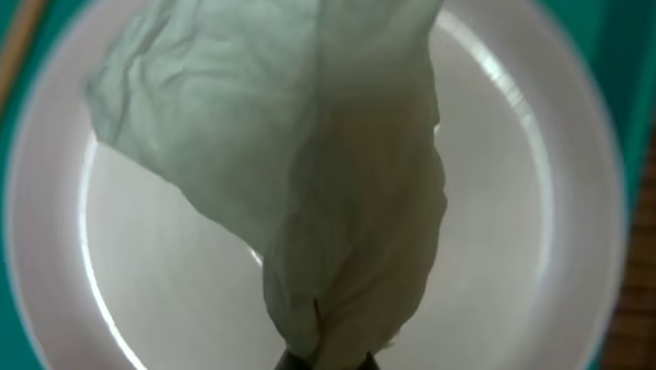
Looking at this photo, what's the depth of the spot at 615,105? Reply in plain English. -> As far as I can tell, the spot at 615,105 is 15.4 centimetres from the camera.
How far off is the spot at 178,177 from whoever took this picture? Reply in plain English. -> From where the picture was taken, the spot at 178,177 is about 15.6 centimetres away.
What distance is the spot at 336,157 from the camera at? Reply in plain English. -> The estimated depth of the spot at 336,157 from the camera is 14.7 centimetres.
